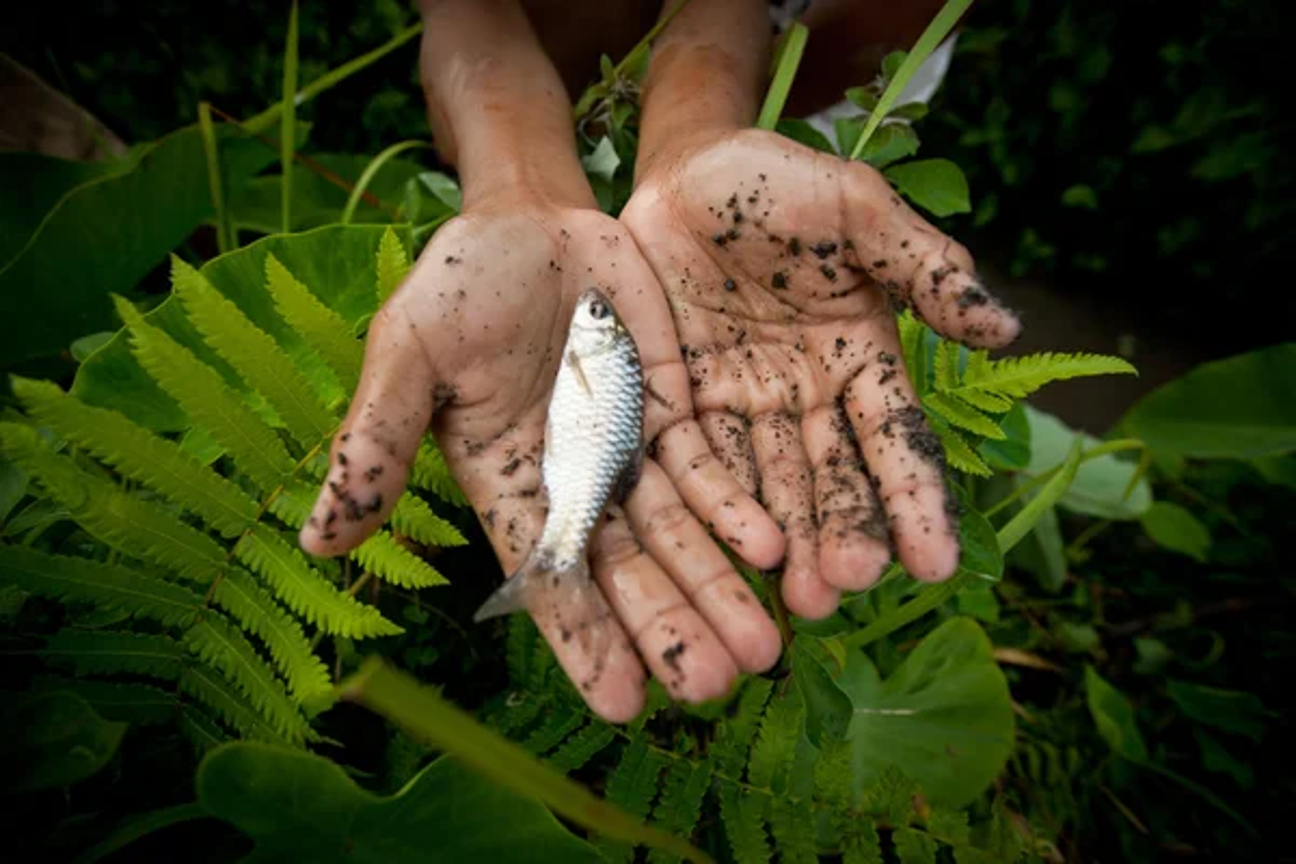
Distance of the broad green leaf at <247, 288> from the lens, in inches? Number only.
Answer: 15.7
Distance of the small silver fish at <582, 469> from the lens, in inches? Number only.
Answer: 12.6
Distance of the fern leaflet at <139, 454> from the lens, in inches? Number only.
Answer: 12.2
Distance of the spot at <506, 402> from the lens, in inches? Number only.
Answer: 13.7
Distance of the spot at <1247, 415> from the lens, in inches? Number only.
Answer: 20.9
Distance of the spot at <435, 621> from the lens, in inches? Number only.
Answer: 16.9
